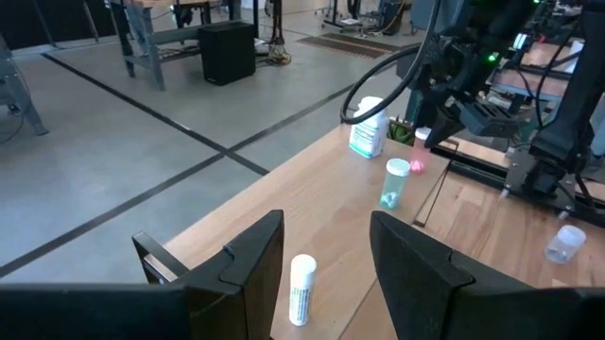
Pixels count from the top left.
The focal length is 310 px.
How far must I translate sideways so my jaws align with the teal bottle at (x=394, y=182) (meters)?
right: 0.094 meters
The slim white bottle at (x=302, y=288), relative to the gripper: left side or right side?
left
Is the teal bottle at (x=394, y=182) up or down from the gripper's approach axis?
down
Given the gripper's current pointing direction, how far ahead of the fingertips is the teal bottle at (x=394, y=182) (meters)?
about 0.235 meters
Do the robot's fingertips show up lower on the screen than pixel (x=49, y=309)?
no
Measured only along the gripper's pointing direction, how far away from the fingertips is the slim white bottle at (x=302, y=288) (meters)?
about 0.085 meters
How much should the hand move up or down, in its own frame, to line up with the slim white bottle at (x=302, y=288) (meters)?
down: 0.101 meters
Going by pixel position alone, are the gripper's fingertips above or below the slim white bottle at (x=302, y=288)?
above
